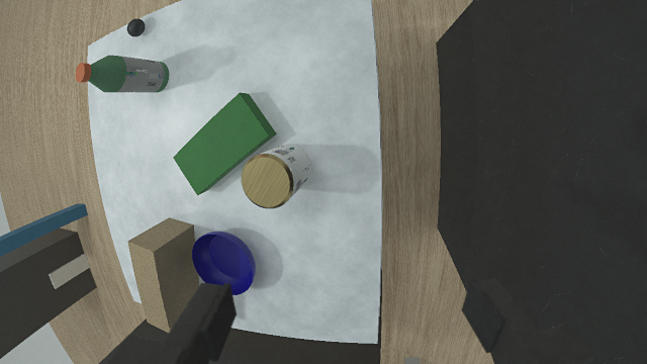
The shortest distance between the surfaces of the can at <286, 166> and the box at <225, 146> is 1.9 cm.
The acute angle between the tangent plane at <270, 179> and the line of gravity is 90°.
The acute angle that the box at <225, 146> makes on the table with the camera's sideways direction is 36°.
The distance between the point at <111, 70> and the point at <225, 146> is 23.2 cm.
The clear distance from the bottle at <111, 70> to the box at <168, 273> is 26.1 cm.
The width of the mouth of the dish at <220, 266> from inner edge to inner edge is 13.0 cm.
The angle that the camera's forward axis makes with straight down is 17°.
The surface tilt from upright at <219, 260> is 90°.
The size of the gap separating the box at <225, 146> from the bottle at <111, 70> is 13.2 cm.
